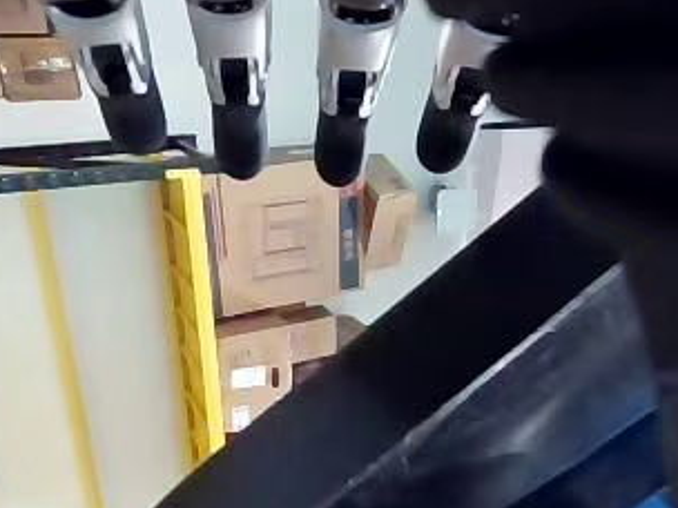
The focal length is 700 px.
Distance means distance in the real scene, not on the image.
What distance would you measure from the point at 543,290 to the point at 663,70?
0.08m

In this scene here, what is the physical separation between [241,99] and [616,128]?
0.341 ft

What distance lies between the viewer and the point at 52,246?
1.77 metres

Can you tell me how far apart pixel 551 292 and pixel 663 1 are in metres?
0.09

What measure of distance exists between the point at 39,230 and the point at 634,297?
6.031ft

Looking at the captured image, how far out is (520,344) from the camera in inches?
5.89

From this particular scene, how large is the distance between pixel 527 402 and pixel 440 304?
147 mm

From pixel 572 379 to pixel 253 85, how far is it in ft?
0.67

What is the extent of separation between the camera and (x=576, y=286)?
0.495 feet

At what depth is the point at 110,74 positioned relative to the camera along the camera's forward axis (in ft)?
0.47

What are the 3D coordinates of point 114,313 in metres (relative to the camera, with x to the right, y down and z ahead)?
(-0.626, 0.167, 1.894)

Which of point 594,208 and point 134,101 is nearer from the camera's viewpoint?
point 594,208

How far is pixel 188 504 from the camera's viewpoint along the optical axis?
17.9cm

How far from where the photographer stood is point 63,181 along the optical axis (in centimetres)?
143.4

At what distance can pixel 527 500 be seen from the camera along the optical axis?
1.046 feet

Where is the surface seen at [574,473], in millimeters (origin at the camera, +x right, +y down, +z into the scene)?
(112, 105, 324)

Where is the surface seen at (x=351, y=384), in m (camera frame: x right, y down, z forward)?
(0.004, 0.033, 0.168)

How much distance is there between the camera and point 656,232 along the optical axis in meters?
0.08

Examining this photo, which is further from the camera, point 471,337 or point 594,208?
point 471,337

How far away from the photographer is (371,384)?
0.539ft
